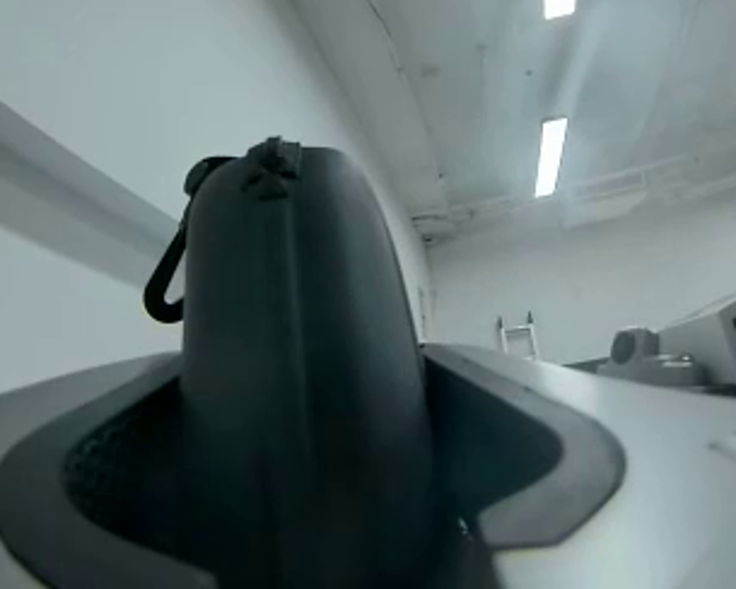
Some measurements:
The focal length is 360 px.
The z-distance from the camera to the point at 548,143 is 239.7 centimetres.
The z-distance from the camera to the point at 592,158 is 305.7 centimetres.
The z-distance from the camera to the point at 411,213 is 381.4 centimetres.
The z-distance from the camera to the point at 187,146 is 82.8 centimetres.
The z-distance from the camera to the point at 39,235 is 57.1 centimetres.
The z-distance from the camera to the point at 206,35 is 89.2 centimetres.
